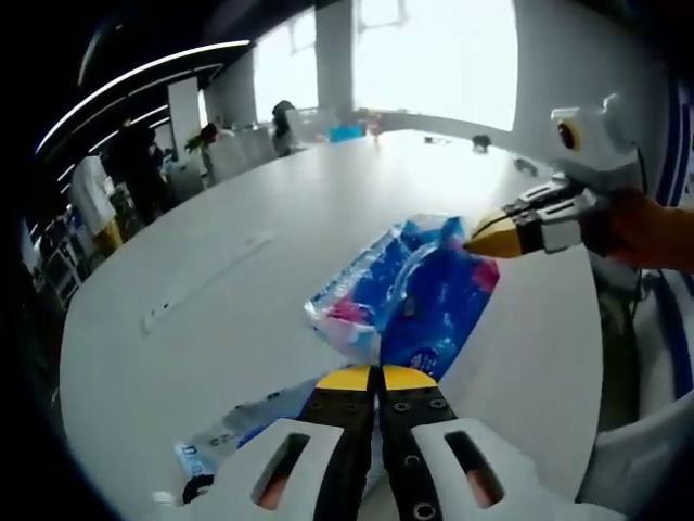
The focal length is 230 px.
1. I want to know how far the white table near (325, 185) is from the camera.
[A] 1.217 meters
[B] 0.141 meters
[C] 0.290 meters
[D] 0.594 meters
[D] 0.594 meters
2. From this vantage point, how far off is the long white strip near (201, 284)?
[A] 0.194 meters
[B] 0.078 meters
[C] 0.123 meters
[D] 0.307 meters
[D] 0.307 meters
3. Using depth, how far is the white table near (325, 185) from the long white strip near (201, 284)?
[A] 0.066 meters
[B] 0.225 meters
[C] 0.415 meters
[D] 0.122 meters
[C] 0.415 meters
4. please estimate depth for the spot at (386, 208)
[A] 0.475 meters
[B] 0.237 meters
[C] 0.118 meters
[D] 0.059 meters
[A] 0.475 meters
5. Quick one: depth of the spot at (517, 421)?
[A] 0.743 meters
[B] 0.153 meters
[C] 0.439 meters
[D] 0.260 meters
[B] 0.153 meters
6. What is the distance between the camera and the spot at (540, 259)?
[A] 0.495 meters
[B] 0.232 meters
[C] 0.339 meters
[C] 0.339 meters
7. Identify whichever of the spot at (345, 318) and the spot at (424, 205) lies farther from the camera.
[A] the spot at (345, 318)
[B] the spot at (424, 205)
[B] the spot at (424, 205)
